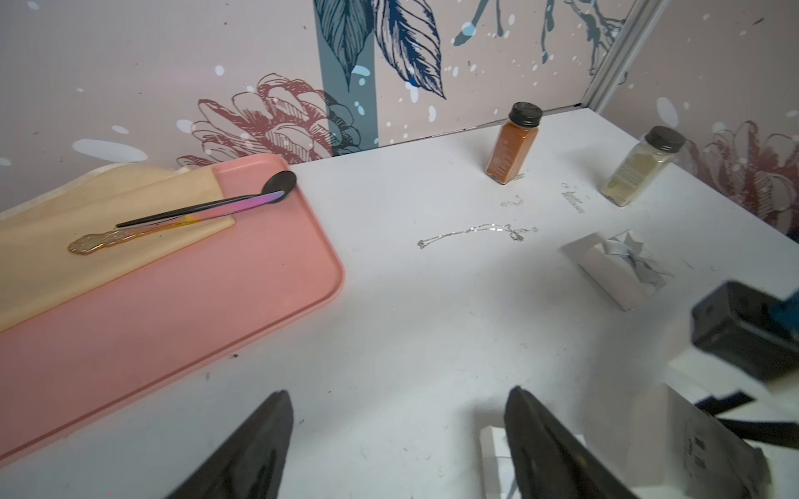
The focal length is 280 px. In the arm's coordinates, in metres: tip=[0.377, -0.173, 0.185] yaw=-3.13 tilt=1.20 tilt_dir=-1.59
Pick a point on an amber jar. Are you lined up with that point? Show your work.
Amber jar: pixel (520, 129)
Spot straight below the gripper: (377, 465)
Gap right in the image ≈ 0.178 m
Gap up in the image ≈ 0.346 m
Image right, in the arm's axes = (cos(yaw), sin(yaw)) = (cos(-3.13), sin(-3.13)) = (-1.000, -0.012)
Image up, in the arm's axes = (-sin(yaw), cos(yaw)) = (0.012, -1.000)
Move = gap right × image right + gap up × image up = 0.178 × (-1.000, -0.012) + 0.346 × (0.012, -1.000) = (-0.174, -0.348) m
Goal = tip + move = (0.377, -0.173) + (-0.174, -0.348) = (0.203, -0.521) m
Distance to move = √((-0.174)² + (-0.348)²) = 0.389 m
Lined up (within 0.02 m)? 0.389 ≥ 0.02, so no
